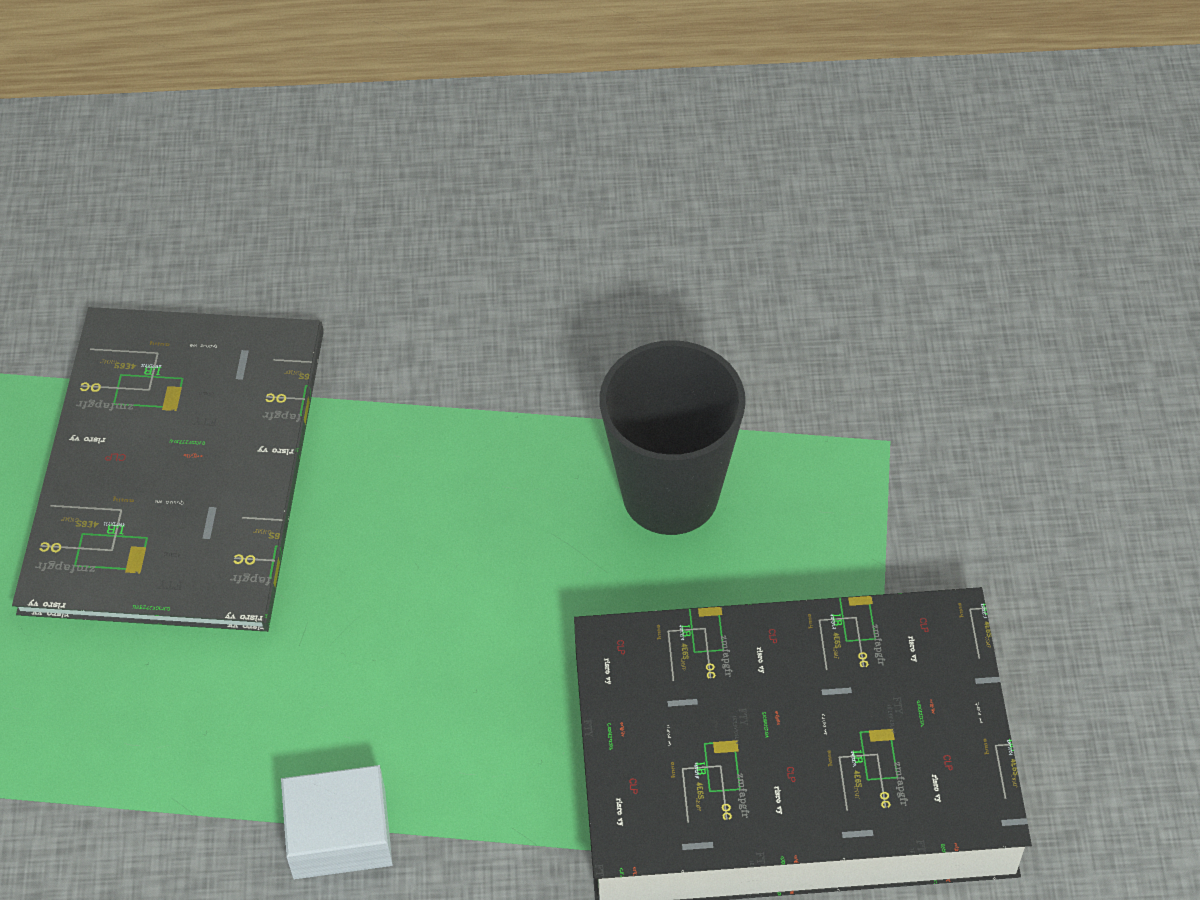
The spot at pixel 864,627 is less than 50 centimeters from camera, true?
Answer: No
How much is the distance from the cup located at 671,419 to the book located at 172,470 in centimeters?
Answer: 23.8 centimeters
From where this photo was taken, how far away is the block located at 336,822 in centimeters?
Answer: 97.6 centimeters
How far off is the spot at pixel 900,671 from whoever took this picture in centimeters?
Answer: 100.3 centimeters
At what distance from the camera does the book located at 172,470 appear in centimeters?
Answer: 109.6 centimeters
